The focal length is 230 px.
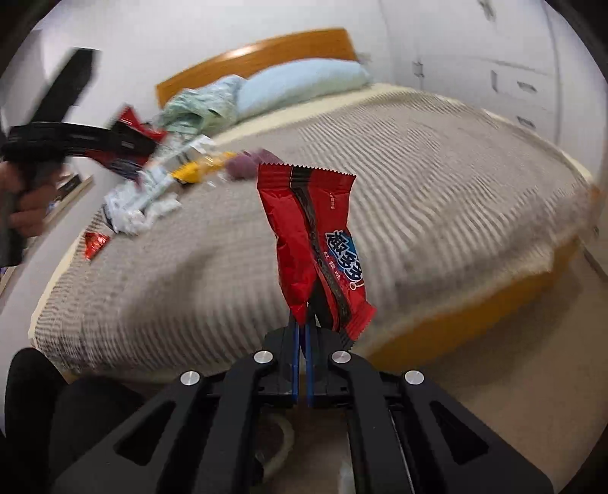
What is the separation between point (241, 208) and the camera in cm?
31.5

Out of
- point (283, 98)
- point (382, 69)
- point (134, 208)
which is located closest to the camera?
point (134, 208)

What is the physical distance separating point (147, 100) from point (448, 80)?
236.8cm

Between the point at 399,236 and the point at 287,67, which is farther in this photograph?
the point at 287,67

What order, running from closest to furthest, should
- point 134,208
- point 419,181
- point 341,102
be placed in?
point 419,181
point 134,208
point 341,102

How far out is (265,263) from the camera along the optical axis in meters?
0.221

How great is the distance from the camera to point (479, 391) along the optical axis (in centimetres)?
36.0

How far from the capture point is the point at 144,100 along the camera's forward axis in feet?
4.455

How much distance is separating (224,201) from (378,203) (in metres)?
0.234

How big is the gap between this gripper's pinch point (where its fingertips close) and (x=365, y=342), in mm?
122

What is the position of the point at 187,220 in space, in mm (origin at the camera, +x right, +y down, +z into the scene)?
(-180, -49, 332)

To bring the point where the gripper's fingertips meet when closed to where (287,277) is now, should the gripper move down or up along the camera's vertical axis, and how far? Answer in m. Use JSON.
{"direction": "up", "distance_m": 0.025}

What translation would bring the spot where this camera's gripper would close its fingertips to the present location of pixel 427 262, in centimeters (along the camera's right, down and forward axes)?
(11.5, -2.7, 6.4)

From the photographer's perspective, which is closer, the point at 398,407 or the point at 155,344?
the point at 398,407

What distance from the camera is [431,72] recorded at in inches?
44.51

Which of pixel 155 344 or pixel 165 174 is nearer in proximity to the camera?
pixel 155 344

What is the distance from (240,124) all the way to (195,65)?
1.047 m

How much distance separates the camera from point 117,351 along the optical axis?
21.1 centimetres

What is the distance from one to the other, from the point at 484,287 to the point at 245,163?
0.431 m

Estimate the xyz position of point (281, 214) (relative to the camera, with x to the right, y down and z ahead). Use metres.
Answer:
(-0.009, -0.016, 0.100)

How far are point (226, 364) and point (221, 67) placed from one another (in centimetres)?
203.5

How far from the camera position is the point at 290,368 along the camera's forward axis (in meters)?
0.077

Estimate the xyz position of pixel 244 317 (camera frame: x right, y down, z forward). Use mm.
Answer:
(-53, 60, 204)

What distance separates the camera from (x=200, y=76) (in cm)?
135.7

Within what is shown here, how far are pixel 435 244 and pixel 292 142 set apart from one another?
17.55 inches

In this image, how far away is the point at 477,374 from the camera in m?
0.394

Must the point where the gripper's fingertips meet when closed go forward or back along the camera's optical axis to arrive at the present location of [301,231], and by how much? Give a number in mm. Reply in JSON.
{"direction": "back", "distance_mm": 27}
